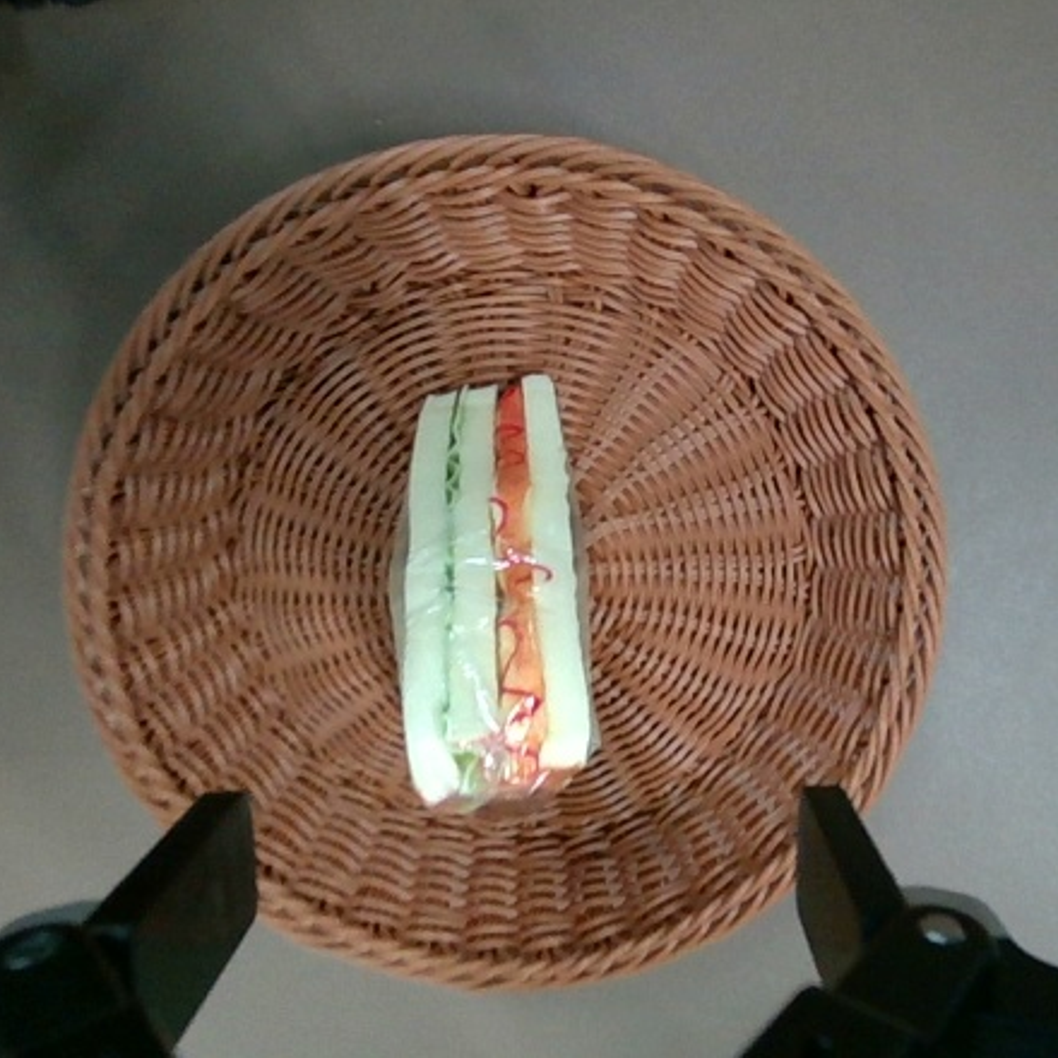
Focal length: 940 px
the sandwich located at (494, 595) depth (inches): 10.8
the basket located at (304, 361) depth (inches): 13.4
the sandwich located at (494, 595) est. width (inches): 2.2
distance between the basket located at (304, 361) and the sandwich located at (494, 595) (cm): 13.0
